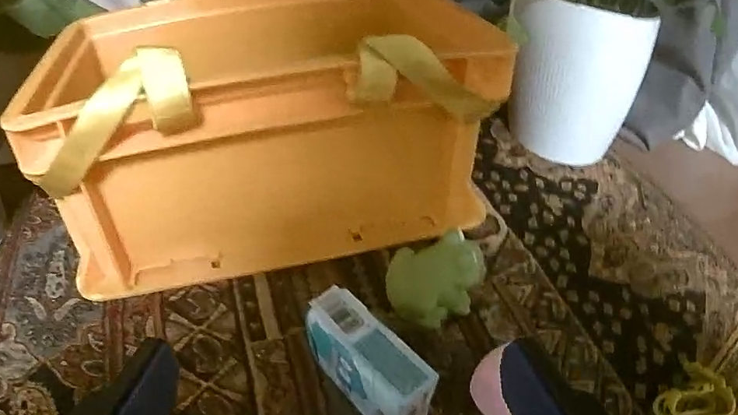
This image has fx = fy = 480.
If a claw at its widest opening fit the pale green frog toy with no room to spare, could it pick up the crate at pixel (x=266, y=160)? No
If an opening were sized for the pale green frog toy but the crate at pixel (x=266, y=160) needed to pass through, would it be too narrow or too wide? Too narrow
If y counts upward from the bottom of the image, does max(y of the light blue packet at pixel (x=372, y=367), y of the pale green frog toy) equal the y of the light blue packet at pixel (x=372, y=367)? No
